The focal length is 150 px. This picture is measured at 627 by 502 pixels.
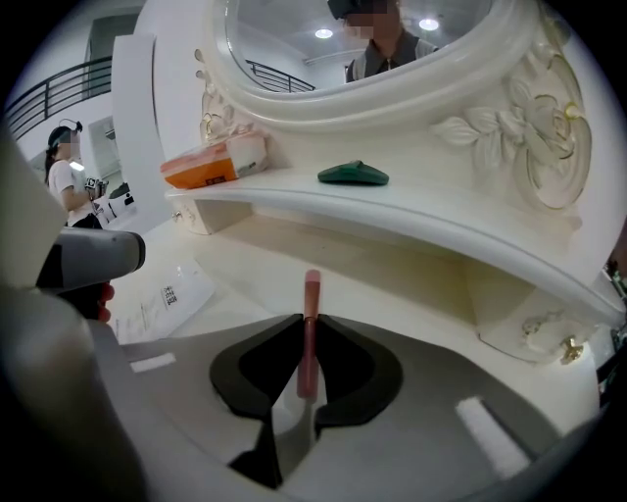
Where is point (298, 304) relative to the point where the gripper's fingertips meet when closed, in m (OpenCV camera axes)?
(-0.007, 0.000, 0.024)

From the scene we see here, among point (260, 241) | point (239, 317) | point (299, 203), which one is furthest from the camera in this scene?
point (260, 241)

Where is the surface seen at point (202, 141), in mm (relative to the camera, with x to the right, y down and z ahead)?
(-266, -253, 259)

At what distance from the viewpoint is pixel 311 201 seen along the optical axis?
0.284ft

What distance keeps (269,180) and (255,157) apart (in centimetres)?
9.1

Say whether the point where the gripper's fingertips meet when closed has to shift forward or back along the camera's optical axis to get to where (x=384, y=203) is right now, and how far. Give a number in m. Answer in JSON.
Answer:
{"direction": "back", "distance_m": 0.038}

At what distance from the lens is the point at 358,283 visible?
0.142 meters

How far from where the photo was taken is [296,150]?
190 millimetres

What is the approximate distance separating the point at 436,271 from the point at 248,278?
21.6cm

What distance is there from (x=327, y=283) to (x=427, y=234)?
0.342 feet

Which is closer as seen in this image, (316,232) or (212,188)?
(212,188)

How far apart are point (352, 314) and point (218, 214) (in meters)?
0.267

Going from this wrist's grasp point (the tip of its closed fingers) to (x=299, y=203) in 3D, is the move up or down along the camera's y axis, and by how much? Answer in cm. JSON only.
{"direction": "up", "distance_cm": 8.1}

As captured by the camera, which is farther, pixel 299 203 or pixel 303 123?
pixel 303 123

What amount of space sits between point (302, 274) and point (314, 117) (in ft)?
0.593

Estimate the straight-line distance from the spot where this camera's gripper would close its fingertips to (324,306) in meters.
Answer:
0.027

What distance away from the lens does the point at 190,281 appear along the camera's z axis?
0.496ft

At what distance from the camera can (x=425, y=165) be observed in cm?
12.2

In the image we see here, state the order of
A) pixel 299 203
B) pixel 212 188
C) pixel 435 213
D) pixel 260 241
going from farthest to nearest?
pixel 260 241, pixel 212 188, pixel 299 203, pixel 435 213

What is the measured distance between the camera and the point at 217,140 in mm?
176

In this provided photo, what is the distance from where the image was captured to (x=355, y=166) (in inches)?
3.72

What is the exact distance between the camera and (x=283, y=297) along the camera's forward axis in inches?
5.34

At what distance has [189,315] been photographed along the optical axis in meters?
0.119

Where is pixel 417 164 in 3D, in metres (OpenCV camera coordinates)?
(0.111, -0.088, 0.126)

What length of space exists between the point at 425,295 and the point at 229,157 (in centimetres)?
25.6

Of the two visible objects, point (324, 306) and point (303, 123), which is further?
point (303, 123)

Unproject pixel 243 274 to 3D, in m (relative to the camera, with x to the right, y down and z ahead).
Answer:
(-0.082, 0.032, 0.163)
